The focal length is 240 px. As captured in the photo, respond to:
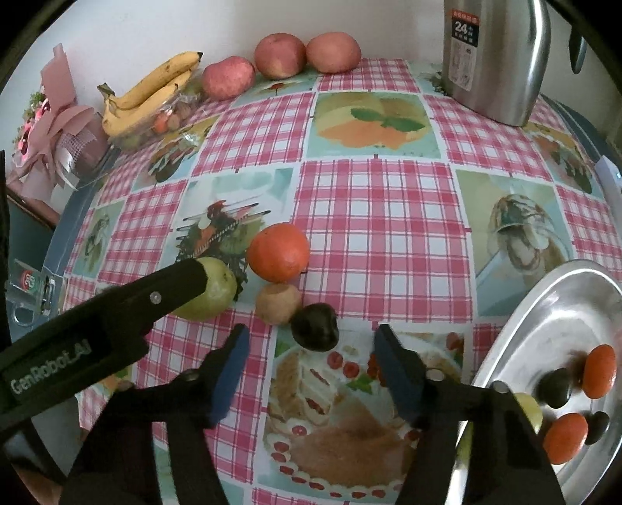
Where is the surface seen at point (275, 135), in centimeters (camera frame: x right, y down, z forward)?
(-3.3, -12.8, 20.5)

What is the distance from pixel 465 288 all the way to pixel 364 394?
0.287ft

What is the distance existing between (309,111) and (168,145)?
20.7cm

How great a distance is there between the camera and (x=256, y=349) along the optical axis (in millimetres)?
140

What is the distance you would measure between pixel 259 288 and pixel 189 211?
111 mm

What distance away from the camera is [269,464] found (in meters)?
0.110

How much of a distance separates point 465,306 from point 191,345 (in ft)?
0.605

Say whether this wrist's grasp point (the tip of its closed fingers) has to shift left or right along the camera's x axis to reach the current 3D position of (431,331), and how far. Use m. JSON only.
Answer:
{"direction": "right", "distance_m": 0.068}

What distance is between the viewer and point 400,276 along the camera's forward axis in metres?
0.136

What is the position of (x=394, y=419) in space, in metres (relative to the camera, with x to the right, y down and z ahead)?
(0.047, 0.085, 0.108)

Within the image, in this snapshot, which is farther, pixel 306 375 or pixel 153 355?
pixel 153 355

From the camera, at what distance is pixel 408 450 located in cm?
9.8

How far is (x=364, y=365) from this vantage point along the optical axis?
0.404 feet

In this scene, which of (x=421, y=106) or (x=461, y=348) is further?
(x=421, y=106)

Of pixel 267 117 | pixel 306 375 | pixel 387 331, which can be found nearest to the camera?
pixel 387 331

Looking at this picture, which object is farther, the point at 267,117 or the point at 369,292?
the point at 267,117

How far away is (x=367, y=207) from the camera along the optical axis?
0.157 meters

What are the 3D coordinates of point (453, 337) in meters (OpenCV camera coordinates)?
(0.083, 0.041, 0.116)

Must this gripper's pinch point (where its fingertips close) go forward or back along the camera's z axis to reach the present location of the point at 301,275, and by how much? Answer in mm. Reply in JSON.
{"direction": "forward", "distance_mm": 21}

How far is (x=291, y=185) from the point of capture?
7.05 inches

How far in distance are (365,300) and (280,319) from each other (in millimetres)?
50

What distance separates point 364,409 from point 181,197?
9.41 inches

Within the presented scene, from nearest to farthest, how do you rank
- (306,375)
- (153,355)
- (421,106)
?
(306,375) < (153,355) < (421,106)

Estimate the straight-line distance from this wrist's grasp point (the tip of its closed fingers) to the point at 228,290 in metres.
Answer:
0.055

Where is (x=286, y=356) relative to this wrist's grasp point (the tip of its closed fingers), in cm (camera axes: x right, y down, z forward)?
(-1.5, 1.7, 0.6)

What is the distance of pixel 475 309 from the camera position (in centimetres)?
11.8

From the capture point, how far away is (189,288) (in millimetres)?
105
